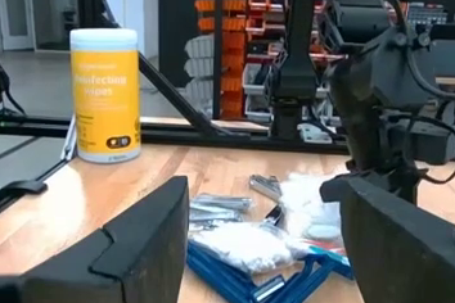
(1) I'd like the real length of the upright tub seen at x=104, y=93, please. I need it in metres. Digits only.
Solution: 0.216
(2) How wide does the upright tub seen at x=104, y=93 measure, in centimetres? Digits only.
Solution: 10.7
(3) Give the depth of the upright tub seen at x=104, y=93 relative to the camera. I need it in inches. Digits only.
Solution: 26.0
